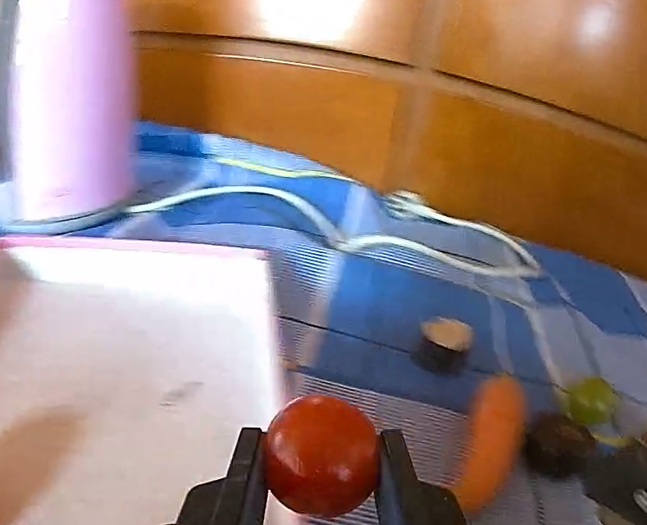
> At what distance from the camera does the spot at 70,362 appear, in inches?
approx. 9.4 inches
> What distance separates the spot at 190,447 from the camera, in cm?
approx. 20.6 centimeters
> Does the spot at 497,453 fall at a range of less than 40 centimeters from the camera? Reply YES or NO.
YES
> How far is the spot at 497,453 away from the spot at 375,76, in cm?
approx. 42.4 centimeters
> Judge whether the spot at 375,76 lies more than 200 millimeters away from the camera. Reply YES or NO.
YES
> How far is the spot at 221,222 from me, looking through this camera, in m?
approx. 0.435 meters
